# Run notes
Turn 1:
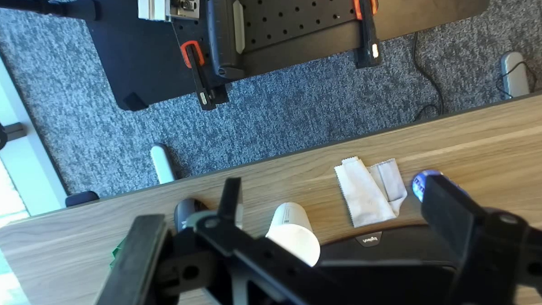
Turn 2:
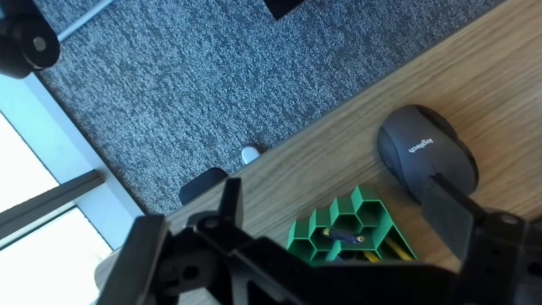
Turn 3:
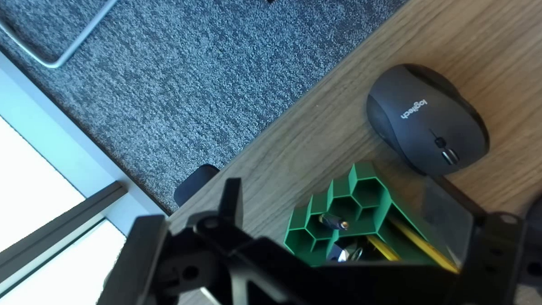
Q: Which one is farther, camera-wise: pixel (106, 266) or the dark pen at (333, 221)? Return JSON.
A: {"answer": "pixel (106, 266)"}
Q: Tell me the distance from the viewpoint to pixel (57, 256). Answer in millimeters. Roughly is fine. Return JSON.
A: {"answer_mm": 1087}
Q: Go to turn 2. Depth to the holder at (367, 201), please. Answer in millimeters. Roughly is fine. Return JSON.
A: {"answer_mm": 301}
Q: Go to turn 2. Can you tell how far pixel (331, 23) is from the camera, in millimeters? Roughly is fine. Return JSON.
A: {"answer_mm": 993}
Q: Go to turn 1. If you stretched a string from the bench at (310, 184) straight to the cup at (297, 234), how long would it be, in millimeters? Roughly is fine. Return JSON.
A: {"answer_mm": 115}
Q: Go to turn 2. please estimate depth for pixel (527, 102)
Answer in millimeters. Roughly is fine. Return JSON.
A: {"answer_mm": 300}
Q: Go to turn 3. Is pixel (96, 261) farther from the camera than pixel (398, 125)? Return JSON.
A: {"answer": true}
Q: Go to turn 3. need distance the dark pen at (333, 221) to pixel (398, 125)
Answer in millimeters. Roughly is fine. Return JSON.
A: {"answer_mm": 91}
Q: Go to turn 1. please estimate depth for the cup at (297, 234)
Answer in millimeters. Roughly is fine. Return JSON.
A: {"answer_mm": 497}
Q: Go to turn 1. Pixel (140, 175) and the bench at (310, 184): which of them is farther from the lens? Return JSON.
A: {"answer": "pixel (140, 175)"}
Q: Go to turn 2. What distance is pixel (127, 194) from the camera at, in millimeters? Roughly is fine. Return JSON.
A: {"answer_mm": 1202}
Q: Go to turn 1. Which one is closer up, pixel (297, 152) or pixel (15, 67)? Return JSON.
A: {"answer": "pixel (297, 152)"}
